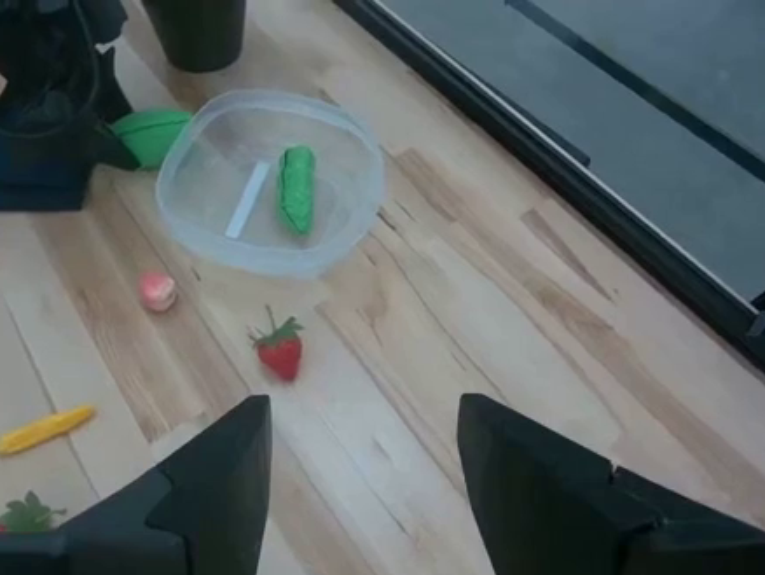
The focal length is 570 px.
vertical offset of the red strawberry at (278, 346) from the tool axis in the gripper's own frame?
10.4 cm down

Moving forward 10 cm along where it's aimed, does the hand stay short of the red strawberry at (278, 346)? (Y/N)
Y

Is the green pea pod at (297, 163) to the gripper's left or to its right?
left

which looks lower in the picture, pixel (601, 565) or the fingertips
pixel (601, 565)

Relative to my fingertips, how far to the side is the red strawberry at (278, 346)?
3.5 cm to the left

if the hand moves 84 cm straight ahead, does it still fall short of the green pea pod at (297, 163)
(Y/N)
N

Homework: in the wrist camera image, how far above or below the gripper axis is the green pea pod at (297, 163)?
0.9 cm up

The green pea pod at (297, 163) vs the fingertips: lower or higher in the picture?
higher

